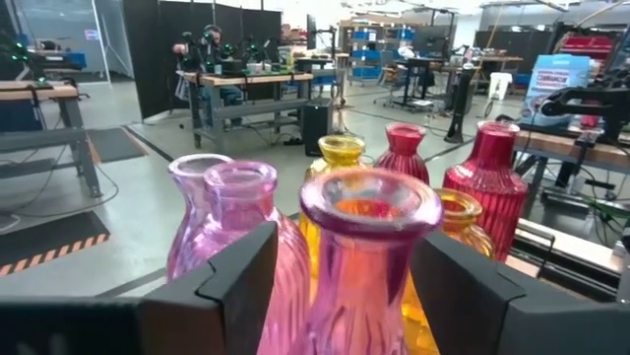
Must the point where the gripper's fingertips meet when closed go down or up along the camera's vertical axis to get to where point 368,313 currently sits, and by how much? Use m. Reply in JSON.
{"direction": "down", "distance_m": 0.020}

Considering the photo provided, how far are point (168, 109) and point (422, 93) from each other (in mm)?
4188

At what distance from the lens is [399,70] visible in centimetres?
605.7

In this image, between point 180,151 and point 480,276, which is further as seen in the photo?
point 180,151

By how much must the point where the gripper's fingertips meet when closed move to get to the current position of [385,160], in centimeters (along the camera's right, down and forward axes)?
(5.3, -3.7, 18.7)

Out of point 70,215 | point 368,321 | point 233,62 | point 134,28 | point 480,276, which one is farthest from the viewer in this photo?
point 134,28

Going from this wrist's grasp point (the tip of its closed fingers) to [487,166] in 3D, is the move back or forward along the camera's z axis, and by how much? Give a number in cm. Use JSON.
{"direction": "forward", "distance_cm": 12.2}

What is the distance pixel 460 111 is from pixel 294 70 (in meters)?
2.375

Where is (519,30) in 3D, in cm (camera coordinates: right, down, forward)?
(323.2, -239.2, 504.0)

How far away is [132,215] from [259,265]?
8.292 ft

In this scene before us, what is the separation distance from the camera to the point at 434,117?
527.7cm

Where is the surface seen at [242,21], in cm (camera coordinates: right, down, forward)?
(-102.2, -218.0, 436.0)

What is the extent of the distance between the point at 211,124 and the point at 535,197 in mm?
3057

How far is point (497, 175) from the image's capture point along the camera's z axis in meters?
0.230

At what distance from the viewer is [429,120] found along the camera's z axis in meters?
5.099

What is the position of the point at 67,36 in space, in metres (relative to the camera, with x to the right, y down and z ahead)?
(-4.266, -2.442, 5.392)

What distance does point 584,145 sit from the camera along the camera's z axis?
1265 millimetres

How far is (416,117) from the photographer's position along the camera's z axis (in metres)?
5.223

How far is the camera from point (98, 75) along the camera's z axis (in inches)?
230.58

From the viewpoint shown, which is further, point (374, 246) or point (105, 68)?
point (105, 68)

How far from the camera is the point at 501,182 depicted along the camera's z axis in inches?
8.96

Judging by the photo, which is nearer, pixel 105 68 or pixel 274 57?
pixel 274 57

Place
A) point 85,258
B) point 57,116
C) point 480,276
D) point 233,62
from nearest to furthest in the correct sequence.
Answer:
point 480,276
point 85,258
point 57,116
point 233,62

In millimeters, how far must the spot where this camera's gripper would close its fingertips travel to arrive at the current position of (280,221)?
51

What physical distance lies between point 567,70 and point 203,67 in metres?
3.118

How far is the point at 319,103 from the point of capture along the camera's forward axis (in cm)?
354.8

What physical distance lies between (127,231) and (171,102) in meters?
3.155
